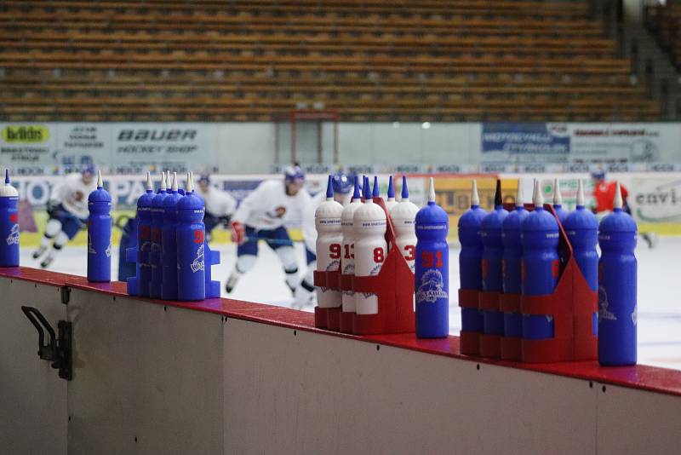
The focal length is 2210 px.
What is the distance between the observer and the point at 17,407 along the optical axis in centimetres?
948

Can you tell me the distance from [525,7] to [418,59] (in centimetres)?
403

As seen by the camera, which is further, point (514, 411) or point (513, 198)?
point (513, 198)

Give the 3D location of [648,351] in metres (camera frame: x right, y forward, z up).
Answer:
(2.07, 14.87, -0.83)

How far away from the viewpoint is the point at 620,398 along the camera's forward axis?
4.32 m

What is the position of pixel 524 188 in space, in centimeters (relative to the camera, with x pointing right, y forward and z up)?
(280, 3356, 59)

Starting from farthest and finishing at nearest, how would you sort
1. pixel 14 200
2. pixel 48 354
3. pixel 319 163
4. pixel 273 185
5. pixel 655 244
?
pixel 319 163, pixel 655 244, pixel 273 185, pixel 14 200, pixel 48 354

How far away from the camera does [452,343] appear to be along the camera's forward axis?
5.68m

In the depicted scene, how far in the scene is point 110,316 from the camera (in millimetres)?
8242

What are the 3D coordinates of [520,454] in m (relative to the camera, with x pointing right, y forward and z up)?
(0.39, 4.73, -0.49)

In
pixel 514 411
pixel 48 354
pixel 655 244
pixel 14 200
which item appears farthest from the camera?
pixel 655 244

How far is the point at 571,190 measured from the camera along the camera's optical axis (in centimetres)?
3481

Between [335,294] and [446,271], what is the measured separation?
1.70ft

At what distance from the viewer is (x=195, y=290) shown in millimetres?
7629

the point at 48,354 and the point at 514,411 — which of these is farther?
the point at 48,354

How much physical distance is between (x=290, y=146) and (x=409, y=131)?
7.01ft

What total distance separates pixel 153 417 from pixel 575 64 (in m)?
40.4

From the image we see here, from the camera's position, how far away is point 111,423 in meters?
8.12

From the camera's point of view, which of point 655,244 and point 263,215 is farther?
point 655,244

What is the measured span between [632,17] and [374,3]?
609 centimetres

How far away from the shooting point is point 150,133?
1489 inches

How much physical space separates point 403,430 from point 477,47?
42385mm

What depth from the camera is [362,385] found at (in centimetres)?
573
